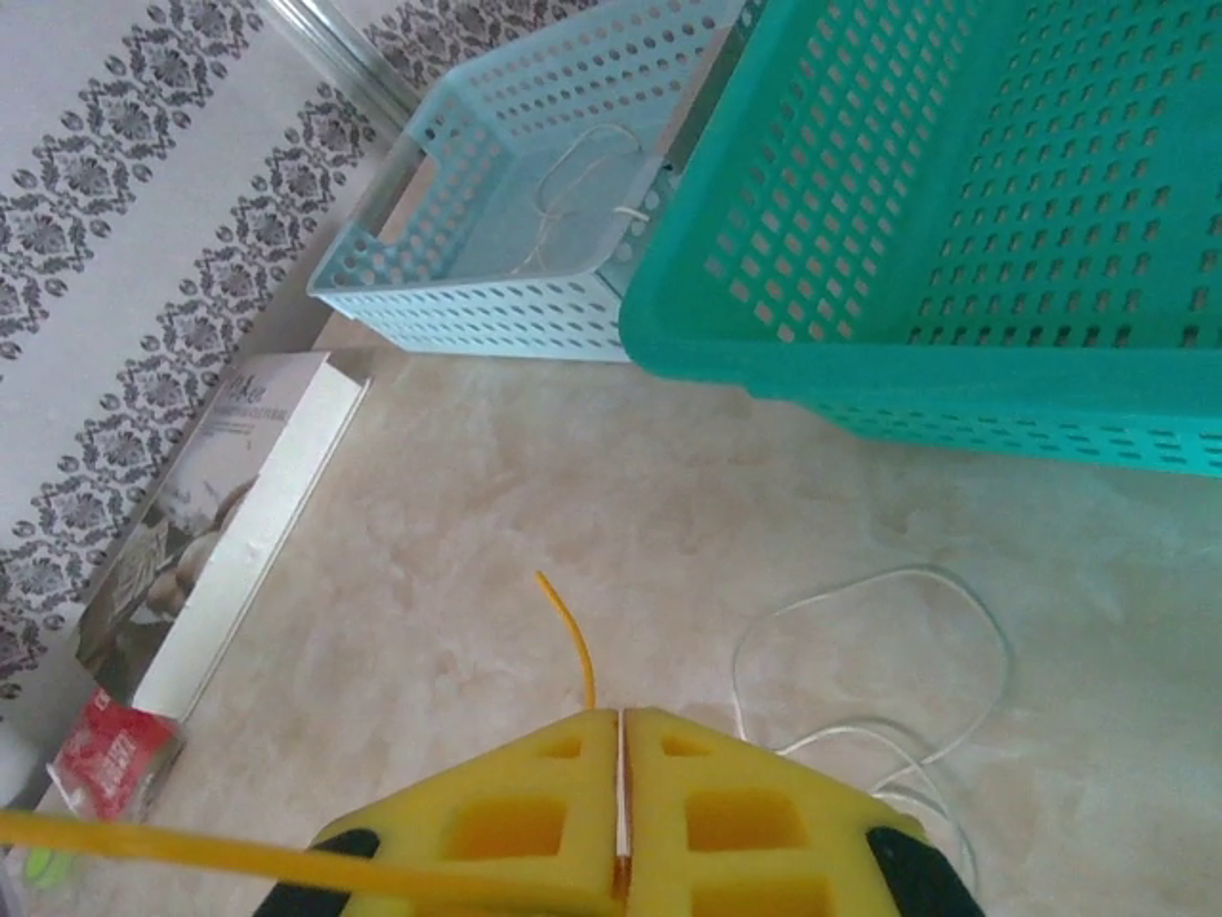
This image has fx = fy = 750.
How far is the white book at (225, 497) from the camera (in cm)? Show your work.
Actual size ≈ 26.5 cm
Opposite edges: (116, 697), (305, 354)
Size in the image = √((305 − 116)² + (697 − 354)²) = 392 px
Depth = focal length × actual size / size in the image = 750 × 26.5 / 392 = 50.7 cm
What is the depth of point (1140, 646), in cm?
21.0
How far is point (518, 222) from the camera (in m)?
0.548
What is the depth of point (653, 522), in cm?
33.9
